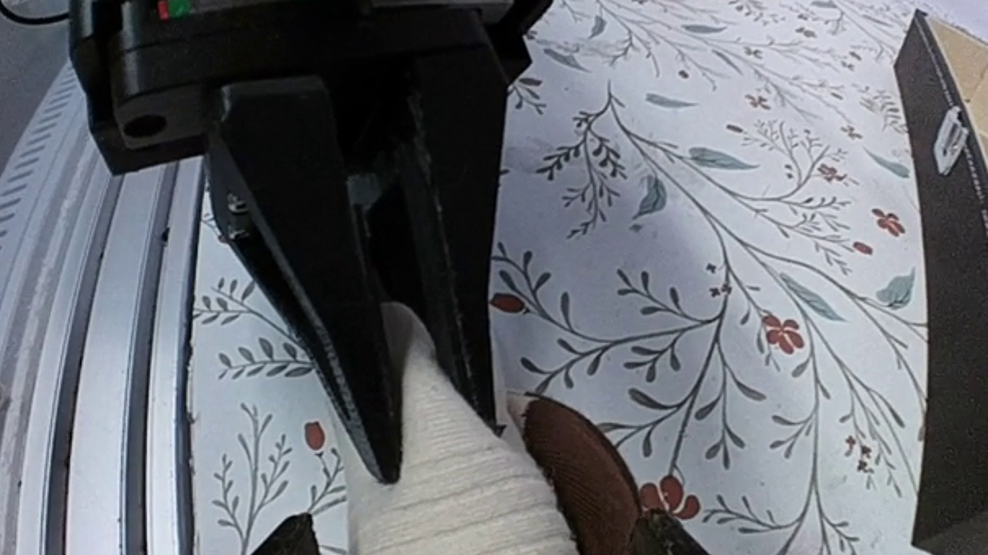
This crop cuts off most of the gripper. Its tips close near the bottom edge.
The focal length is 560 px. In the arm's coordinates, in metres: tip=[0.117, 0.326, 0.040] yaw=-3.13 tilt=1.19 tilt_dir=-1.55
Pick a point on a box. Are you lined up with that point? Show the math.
Box: at (934, 62)
Where the gripper would land if it went straight down: (475, 540)
Offset right in the picture ≈ 0.251 m
Offset up in the picture ≈ 0.193 m
Picture right, in the arm's axes = (cos(yaw), sin(yaw)) = (cos(-3.13), sin(-3.13)) = (-1.000, -0.012)
Picture up, in the arm's axes = (-sin(yaw), cos(yaw)) = (0.012, -1.000)
Move = offset right * picture right + offset up * picture up = 0.251 * (-1.000, -0.012) + 0.193 * (0.012, -1.000) = (-0.249, -0.196) m
Target = tip + move = (0.117, 0.326) + (-0.249, -0.196) = (-0.132, 0.130) m
Distance to move = sqrt((-0.249)^2 + (-0.196)^2) = 0.317 m
Lined up (within 0.02 m)? 0.317 >= 0.02, so no
